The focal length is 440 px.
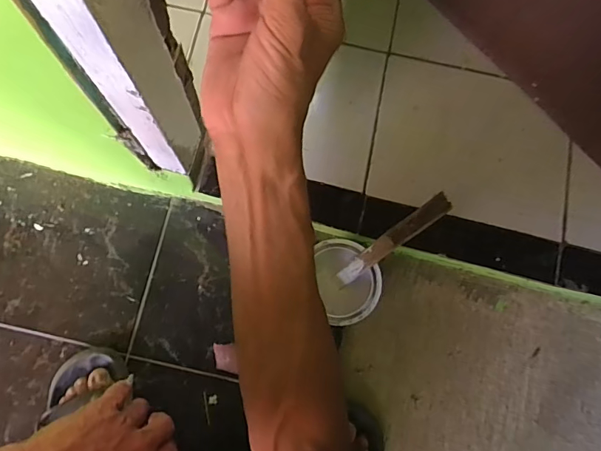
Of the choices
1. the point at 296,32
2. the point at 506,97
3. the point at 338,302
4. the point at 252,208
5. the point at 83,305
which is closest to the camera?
the point at 296,32

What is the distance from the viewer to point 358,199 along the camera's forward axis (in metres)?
0.65

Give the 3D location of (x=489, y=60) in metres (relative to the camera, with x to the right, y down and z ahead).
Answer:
(0.318, -0.278, 0.753)

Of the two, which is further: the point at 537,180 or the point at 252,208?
the point at 537,180

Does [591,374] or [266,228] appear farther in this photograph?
[591,374]

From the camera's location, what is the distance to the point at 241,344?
31.0cm

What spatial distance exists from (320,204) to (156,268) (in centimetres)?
26.5

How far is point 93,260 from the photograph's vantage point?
64.7 centimetres

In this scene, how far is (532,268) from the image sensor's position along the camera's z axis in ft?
2.19

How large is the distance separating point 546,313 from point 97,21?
0.70 m

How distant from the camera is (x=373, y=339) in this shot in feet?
2.13

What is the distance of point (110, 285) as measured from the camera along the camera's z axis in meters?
0.64

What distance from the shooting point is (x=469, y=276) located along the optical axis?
2.208 ft

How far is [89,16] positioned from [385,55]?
539 millimetres

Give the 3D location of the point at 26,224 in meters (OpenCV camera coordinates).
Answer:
(-0.415, -0.002, 0.651)

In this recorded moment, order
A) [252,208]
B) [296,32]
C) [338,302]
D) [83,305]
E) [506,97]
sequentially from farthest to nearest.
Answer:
[506,97]
[83,305]
[338,302]
[252,208]
[296,32]

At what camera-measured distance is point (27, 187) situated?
0.66 metres

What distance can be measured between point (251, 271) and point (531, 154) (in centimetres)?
59.1

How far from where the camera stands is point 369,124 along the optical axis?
69.7 centimetres

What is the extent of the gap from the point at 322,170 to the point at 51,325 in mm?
464

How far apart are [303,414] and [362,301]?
9.93 inches

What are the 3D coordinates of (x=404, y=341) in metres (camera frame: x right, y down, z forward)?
(0.153, 0.170, 0.652)

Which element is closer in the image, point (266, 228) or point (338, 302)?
point (266, 228)
